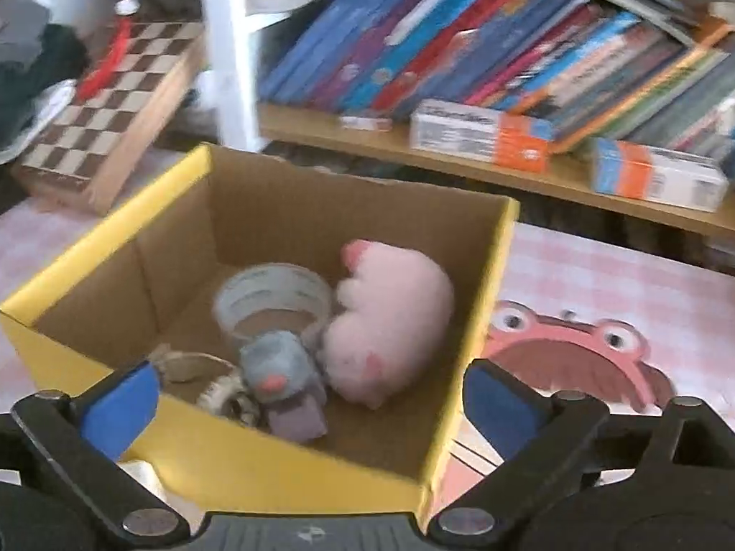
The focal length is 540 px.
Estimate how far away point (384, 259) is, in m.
0.35
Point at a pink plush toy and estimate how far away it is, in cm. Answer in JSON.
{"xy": [391, 325], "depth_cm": 32.8}
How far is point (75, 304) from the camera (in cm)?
31.4
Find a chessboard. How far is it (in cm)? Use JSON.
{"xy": [83, 156], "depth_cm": 54.9}
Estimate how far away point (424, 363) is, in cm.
33.2
